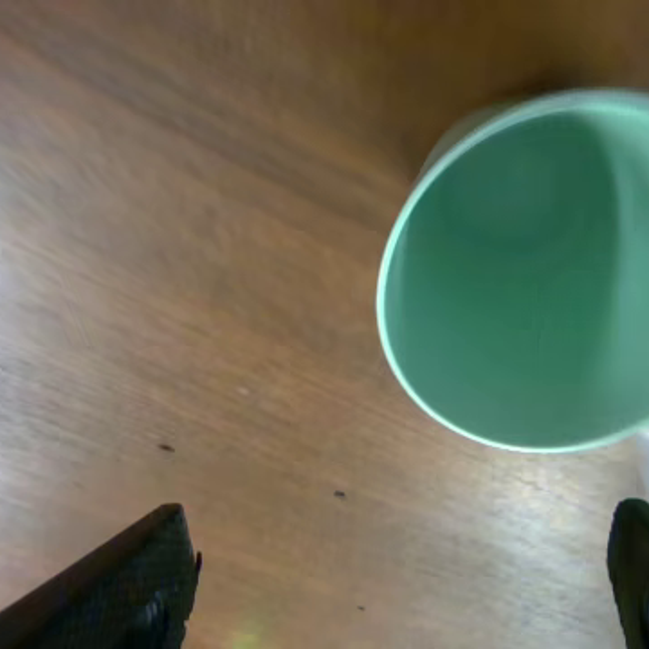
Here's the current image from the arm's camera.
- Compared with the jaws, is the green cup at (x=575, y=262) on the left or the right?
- That's right.
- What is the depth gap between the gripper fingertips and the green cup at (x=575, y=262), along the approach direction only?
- 10.2 centimeters along the approach axis.
